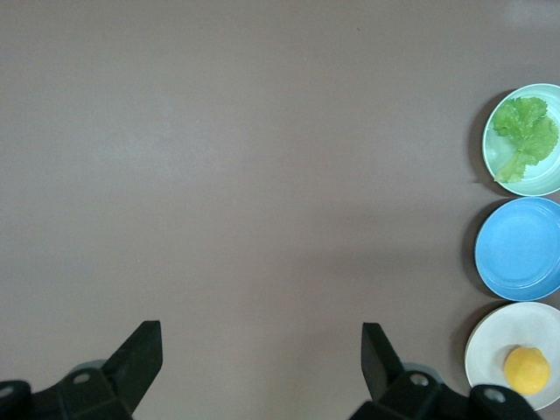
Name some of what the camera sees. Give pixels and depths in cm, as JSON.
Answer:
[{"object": "lemon", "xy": [528, 369], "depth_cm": 62.3}]

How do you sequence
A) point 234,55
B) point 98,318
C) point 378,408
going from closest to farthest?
point 378,408 < point 234,55 < point 98,318

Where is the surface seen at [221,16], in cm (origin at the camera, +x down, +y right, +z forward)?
(-34.4, -10.6, 58.5)

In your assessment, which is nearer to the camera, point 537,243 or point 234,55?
point 234,55

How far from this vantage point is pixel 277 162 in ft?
2.019

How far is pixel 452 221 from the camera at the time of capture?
63.9 cm

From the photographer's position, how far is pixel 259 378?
661 mm

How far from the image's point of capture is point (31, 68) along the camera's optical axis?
0.583m

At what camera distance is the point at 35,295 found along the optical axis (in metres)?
0.628

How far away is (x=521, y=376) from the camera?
2.057 feet

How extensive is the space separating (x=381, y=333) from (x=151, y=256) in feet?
1.857

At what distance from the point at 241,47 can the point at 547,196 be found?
633mm

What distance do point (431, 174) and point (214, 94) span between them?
42.2cm

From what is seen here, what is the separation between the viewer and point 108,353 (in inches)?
25.39

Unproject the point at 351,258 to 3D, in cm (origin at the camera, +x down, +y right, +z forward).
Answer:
(8.4, 12.9, 64.0)

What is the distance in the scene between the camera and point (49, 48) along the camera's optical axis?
58.1cm

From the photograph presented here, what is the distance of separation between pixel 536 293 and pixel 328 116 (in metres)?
0.521

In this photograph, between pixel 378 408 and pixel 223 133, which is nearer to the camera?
pixel 378 408
